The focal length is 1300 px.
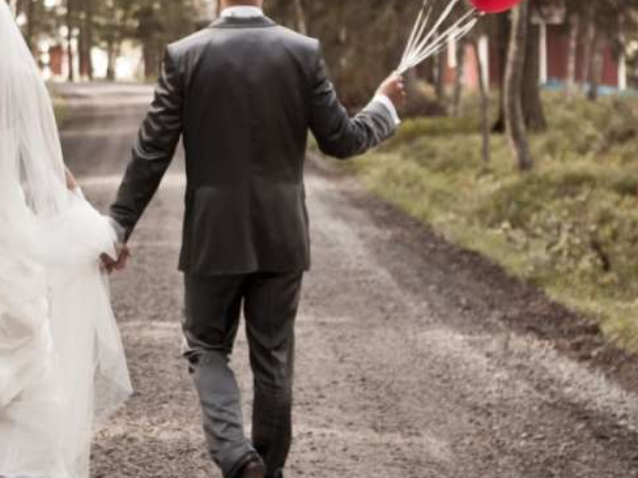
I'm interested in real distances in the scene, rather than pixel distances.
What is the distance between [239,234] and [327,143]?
55 cm

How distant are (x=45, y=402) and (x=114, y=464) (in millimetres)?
918

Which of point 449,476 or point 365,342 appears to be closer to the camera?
point 449,476

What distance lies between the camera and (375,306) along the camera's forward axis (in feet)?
33.2

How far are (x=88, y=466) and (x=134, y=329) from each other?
11.9 feet

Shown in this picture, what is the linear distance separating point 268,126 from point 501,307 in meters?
5.27

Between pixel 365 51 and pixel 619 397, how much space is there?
16847 millimetres

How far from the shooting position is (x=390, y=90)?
5.58 metres

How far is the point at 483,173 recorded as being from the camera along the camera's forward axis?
1884cm

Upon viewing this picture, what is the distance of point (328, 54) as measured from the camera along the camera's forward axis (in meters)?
25.0

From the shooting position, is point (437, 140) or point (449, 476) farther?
point (437, 140)

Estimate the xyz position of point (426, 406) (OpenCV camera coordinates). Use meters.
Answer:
(0.58, 0.92, 7.18)

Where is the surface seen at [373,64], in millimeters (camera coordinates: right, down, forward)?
(1045, -3392, 25275)

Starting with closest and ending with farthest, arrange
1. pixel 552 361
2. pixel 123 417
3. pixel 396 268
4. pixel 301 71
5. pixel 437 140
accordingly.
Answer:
pixel 301 71 < pixel 123 417 < pixel 552 361 < pixel 396 268 < pixel 437 140

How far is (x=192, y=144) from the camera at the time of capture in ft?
17.4

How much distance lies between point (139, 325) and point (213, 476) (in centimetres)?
344

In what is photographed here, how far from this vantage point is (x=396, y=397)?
290 inches

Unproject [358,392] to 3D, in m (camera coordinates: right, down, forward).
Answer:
(0.22, 0.88, 7.48)

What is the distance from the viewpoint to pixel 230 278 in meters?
5.33

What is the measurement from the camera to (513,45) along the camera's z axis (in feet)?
61.3

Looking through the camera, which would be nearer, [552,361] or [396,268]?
[552,361]

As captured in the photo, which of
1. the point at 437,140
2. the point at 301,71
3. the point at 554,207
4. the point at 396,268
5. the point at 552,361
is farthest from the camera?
the point at 437,140

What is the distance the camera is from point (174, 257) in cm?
1221
